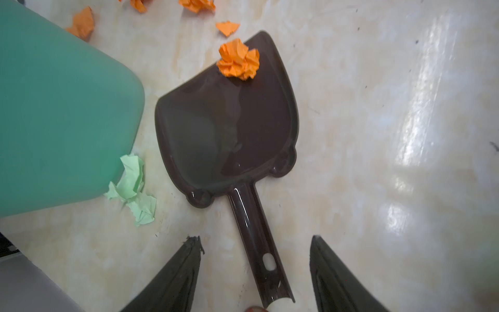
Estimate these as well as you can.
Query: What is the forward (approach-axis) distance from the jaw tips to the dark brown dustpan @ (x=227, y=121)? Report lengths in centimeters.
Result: 12.8 cm ahead.
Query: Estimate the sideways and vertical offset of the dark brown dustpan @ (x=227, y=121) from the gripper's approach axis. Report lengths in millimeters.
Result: It's 26 mm left and 25 mm up in the gripper's frame.
